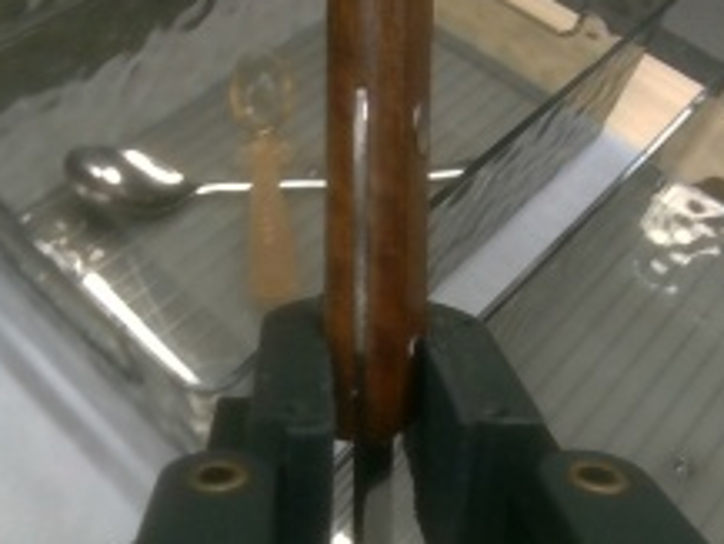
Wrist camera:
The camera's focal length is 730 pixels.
### What distance separates the spoon located at (128, 181) from the camera?
[A] 61.4 cm
[B] 28.9 cm
B

### Determine whether the point at (321, 488) or the point at (21, 8) is closer to the camera.
[A] the point at (321, 488)
[B] the point at (21, 8)
A

### Can you tell if the point at (642, 525) is more than 3 cm away from the camera?
[A] Yes
[B] No
A

### Distance, the spoon located at (128, 181) to the point at (452, 498)?
[A] 5.1 cm
[B] 24.5 cm
[C] 11.1 cm
[D] 2.3 cm
B

### Which is closest to the camera between the point at (442, 108) and the point at (308, 412)?
[A] the point at (308, 412)
[B] the point at (442, 108)
A

### Compute the depth of the point at (452, 498) in camera coordinates.
[A] 27.1 cm
[B] 51.5 cm
[C] 14.3 cm
[D] 7.5 cm
D

### The point at (622, 231) is how far from the camera?
[A] 32.8 cm
[B] 51.5 cm
A

